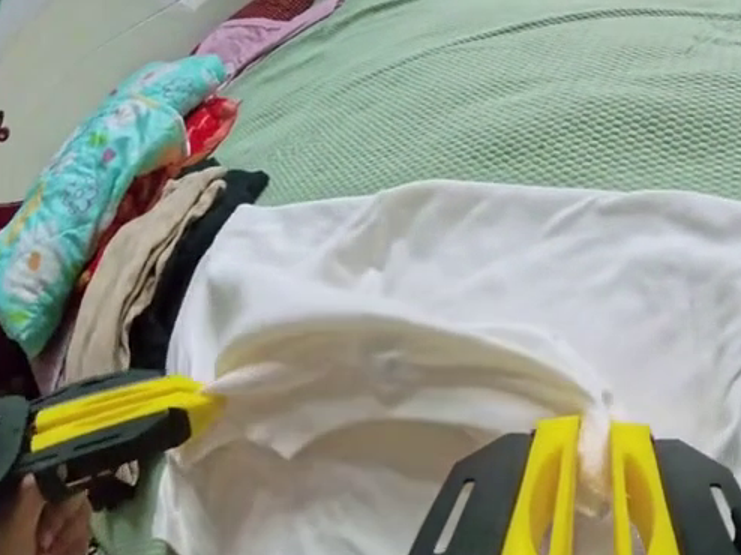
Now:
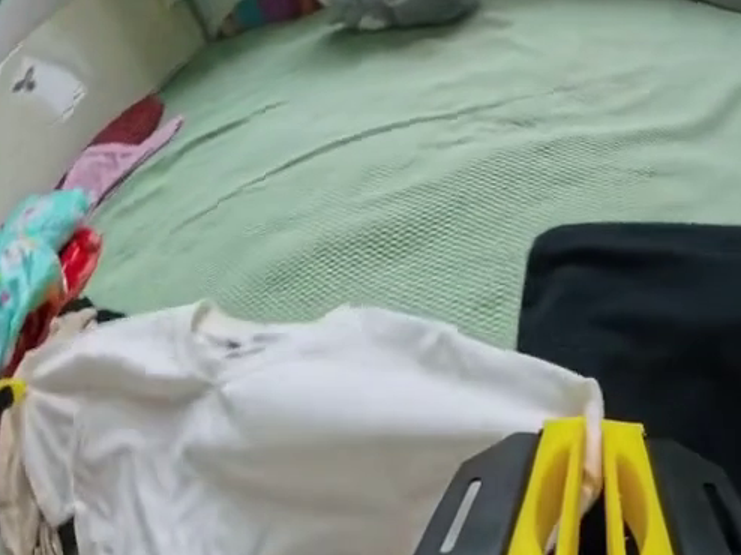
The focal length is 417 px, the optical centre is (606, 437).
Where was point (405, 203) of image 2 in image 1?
[688, 89]
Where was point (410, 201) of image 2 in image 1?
[694, 88]
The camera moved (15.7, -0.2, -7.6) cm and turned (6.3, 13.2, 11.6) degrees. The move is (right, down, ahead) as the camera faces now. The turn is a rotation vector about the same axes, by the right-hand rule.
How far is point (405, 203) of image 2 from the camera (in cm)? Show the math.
Same point in image 1: (688, 89)
Lens distortion: too large to triangulate
Depth by eye ≈ 36.7 cm
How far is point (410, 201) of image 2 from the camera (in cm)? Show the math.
Same point in image 1: (694, 88)
Lens distortion: too large to triangulate
Depth by eye ≈ 36.8 cm
